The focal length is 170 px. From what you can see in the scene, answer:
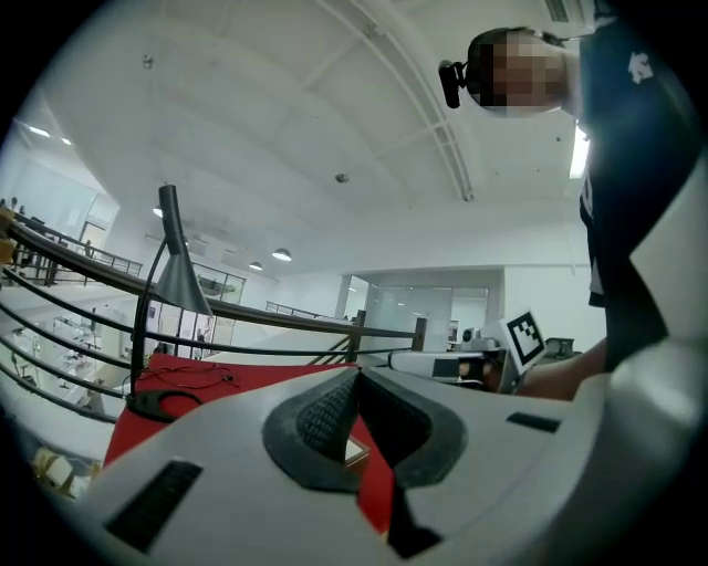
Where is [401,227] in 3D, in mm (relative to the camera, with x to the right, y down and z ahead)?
(867, -1113, 3150)

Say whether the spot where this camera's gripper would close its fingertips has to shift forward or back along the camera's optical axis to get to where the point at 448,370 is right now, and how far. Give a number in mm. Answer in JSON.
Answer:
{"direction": "forward", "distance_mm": 38}

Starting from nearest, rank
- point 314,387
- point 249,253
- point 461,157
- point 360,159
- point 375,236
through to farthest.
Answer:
point 314,387, point 461,157, point 360,159, point 375,236, point 249,253

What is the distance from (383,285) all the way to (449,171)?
3.490 meters

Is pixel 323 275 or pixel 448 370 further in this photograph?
pixel 323 275

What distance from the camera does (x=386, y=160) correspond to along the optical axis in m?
2.351

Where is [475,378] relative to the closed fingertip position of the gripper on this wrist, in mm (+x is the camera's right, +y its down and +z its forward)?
(118, 50, 32)

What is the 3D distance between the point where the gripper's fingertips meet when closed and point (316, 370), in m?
0.909

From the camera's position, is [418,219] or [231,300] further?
[231,300]

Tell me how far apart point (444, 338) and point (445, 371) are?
14.059 feet

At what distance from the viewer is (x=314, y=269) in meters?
4.510

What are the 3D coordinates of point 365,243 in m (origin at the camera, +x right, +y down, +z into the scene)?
(0.183, -0.870, 3.603)

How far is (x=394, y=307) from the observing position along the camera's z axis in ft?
15.362

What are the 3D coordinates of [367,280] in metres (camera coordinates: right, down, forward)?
(0.315, -0.085, 4.954)

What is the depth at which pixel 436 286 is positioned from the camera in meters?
4.009

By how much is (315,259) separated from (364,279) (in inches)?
60.49

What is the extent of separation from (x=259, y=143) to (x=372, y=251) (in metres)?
3.024

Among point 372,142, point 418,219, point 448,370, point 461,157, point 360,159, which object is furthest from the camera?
point 418,219

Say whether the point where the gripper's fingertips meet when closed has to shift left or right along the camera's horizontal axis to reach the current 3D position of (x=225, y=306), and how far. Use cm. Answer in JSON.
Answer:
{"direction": "left", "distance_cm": 66.2}

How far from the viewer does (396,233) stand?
10.395 feet

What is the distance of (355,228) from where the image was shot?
393.0 cm

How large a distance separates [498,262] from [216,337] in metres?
7.336

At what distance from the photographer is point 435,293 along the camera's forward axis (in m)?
4.130

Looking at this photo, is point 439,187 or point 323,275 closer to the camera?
point 439,187

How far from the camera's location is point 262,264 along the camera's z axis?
5599 millimetres

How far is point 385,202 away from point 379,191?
1.054 ft

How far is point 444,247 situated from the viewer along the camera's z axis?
251.0 cm
